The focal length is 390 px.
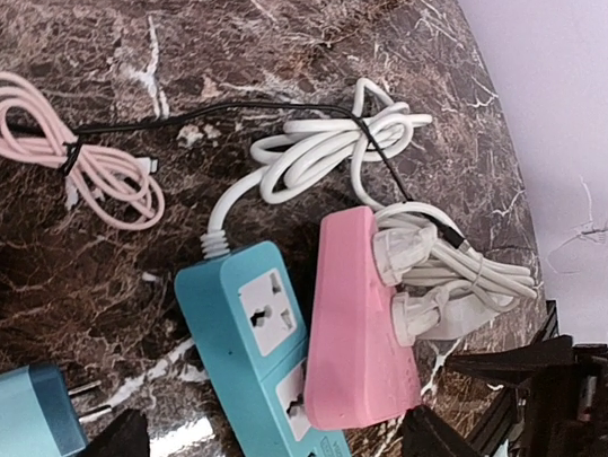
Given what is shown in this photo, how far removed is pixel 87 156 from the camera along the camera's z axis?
142 millimetres

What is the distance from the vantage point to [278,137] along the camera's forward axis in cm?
24.1

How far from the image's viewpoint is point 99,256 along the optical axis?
164mm

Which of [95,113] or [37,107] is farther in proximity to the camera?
[95,113]

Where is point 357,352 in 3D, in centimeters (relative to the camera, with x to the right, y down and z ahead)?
(2.5, 5.7, 17.1)

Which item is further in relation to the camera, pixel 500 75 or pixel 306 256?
pixel 500 75

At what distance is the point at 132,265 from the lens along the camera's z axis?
0.572ft

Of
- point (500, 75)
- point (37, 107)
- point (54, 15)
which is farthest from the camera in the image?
point (500, 75)

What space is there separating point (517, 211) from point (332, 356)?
1.679ft

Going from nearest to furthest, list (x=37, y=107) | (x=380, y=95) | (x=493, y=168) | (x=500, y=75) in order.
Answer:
(x=37, y=107), (x=380, y=95), (x=493, y=168), (x=500, y=75)

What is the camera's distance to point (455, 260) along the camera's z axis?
27.1cm

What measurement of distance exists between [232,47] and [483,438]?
481 mm

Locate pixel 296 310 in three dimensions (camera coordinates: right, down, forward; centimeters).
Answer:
(-0.4, 4.2, 19.6)

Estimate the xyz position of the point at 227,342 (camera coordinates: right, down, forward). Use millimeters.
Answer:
(-33, 50, 163)

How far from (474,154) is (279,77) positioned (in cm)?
32.0

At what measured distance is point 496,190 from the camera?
0.508 metres

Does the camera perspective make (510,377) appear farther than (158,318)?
Yes

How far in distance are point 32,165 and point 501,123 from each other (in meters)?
0.660

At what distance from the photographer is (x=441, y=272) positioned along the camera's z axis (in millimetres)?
270

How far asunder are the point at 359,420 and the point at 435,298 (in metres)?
0.105

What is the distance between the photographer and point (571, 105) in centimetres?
57.8

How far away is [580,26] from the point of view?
0.524 m

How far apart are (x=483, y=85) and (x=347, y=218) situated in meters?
0.493
